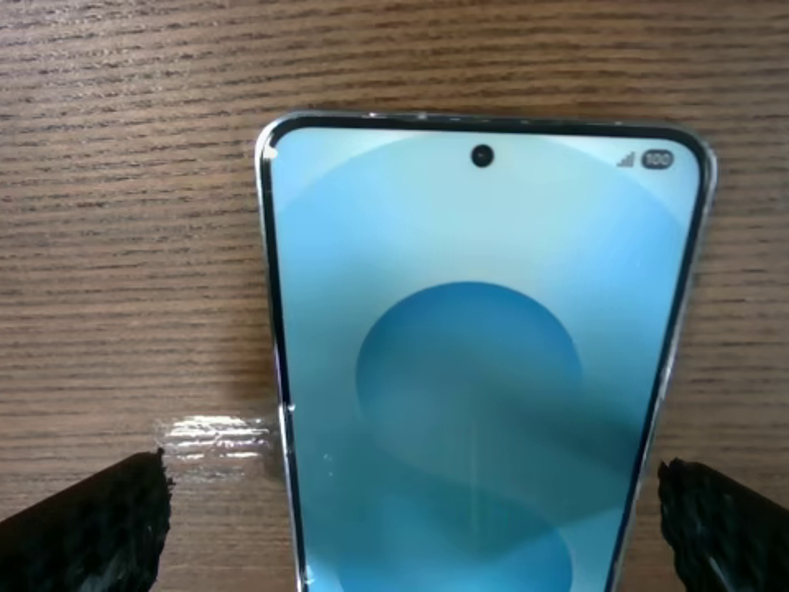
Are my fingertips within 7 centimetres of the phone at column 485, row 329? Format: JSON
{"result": true}
